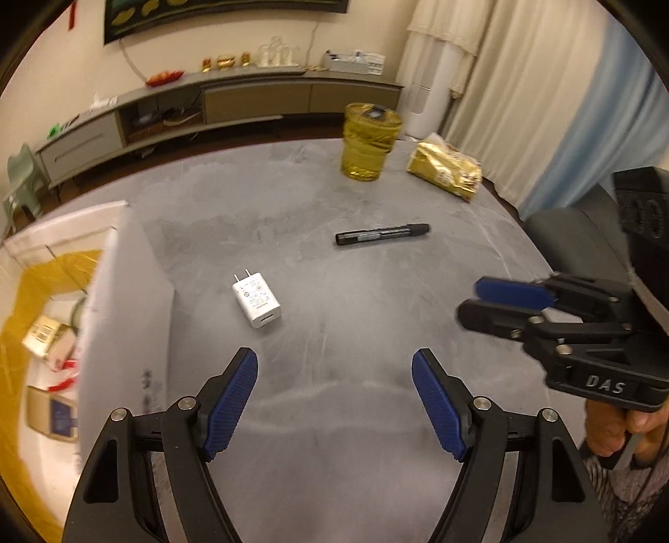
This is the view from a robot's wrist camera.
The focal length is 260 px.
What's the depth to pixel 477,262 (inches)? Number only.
13.0

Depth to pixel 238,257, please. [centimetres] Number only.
27.2

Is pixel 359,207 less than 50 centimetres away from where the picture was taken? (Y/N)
Y

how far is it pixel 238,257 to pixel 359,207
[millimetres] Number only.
180

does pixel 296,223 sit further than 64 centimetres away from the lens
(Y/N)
N

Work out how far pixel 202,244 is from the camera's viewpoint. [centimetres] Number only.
27.4

